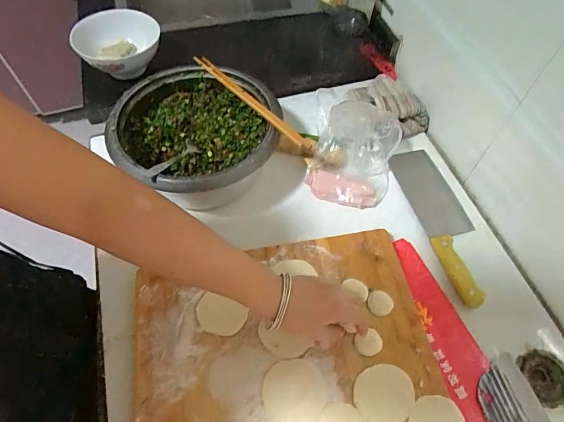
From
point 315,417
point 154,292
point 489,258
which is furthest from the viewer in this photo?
point 489,258

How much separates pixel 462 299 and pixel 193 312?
37.4 centimetres

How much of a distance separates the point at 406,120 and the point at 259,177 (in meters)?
0.29

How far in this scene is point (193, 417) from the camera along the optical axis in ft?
1.45

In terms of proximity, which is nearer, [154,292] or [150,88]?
[154,292]

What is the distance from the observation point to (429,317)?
1.727 ft

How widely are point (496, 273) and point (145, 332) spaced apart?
1.652 feet

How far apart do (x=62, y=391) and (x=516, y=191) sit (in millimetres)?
688

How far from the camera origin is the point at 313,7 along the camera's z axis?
863 mm

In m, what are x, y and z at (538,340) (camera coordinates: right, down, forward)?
(0.347, 0.175, 0.518)

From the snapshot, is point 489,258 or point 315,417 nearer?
point 315,417

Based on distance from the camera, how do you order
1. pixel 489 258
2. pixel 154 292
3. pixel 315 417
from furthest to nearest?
pixel 489 258 > pixel 154 292 > pixel 315 417

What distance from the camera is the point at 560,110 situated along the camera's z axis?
1.597 ft

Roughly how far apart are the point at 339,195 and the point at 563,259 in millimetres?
337

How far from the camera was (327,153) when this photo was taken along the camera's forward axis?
64.9 centimetres

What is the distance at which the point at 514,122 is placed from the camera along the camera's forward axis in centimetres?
52.4

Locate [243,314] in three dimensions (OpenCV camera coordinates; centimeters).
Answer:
(-5.1, 13.8, 50.7)

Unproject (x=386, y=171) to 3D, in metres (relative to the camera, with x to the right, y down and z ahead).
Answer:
(0.180, -0.068, 0.657)

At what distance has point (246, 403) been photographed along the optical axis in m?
0.45

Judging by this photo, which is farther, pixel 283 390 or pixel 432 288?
pixel 432 288

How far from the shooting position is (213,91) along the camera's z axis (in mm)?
654

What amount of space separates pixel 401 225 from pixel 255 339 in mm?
295

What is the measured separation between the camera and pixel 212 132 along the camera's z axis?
0.62 metres
